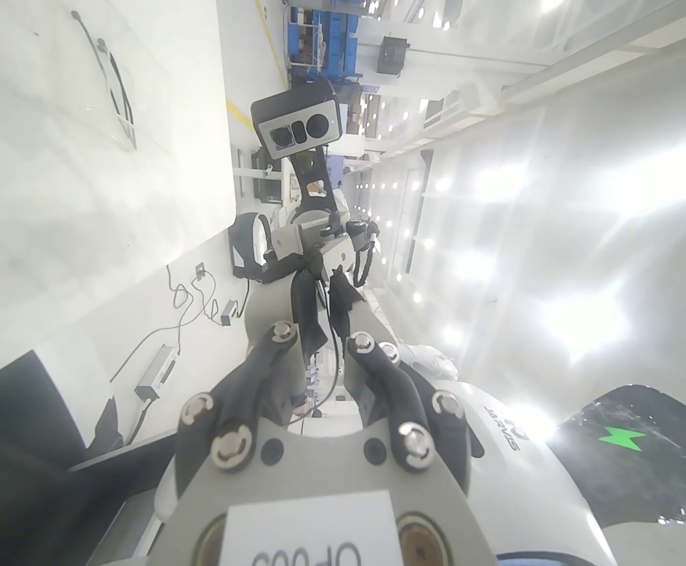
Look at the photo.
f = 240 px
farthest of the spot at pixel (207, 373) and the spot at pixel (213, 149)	The spot at pixel (207, 373)
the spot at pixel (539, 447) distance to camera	37 centimetres
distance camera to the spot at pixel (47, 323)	20 centimetres
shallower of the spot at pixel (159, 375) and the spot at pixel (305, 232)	The spot at pixel (305, 232)
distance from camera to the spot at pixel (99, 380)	61 centimetres
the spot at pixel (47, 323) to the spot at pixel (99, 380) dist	57 centimetres
